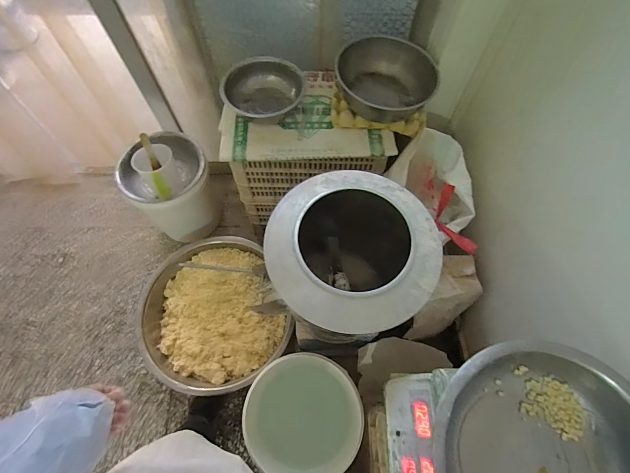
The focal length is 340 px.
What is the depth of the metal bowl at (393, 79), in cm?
97.6
